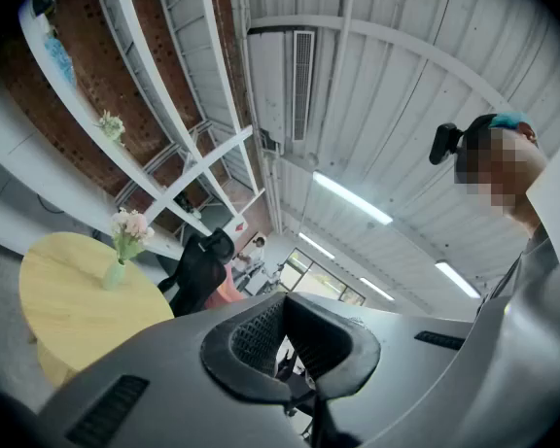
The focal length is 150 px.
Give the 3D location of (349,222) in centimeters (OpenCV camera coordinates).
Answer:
(143.6, -3.6, 287.4)

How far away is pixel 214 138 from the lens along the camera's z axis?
1.571m

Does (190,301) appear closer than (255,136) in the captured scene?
Yes

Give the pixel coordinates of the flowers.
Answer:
(129, 225)

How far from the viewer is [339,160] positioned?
1923 millimetres

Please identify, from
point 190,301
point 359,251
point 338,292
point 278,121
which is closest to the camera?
point 190,301

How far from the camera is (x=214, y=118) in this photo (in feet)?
3.993

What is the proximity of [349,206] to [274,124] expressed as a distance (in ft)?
6.088

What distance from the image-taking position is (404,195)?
157.6 cm

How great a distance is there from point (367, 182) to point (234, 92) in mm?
2119

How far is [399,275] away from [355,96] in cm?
390.5

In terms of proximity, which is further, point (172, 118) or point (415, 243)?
point (415, 243)

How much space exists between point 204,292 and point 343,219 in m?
2.815

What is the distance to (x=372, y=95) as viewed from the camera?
0.993 metres

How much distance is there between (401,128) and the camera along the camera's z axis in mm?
1056

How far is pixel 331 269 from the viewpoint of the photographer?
17.543 ft

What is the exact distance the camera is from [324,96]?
131.8cm

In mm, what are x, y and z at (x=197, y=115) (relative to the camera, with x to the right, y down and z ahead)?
(-890, -1174, 1246)
